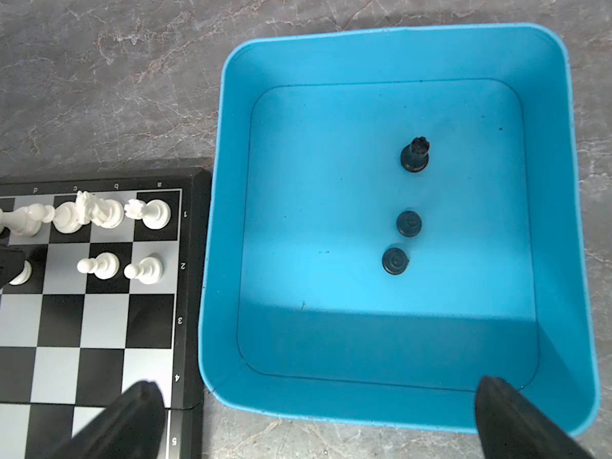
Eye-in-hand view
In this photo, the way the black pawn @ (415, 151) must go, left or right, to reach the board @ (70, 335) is left.
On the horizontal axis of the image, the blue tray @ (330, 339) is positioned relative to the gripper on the right.
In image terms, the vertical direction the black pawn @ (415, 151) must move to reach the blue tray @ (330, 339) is down.
